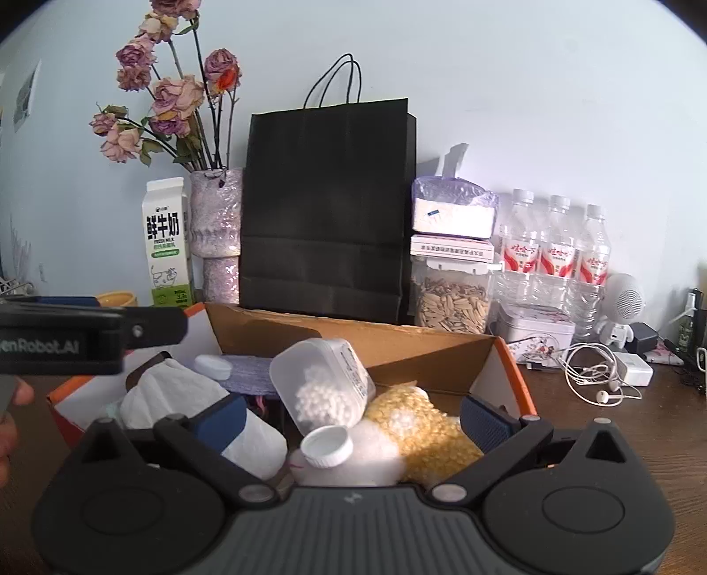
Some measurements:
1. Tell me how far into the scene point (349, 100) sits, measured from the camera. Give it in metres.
The camera is 0.456 metres from point (349, 100).
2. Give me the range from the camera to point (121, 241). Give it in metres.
0.727 metres from the camera.
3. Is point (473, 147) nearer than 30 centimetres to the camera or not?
Nope
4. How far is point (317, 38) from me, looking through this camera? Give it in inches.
It's 16.7 inches away.
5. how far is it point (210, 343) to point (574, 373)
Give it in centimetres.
I'd say 45.7 centimetres.
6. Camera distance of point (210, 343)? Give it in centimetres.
It's 35.8 centimetres away.
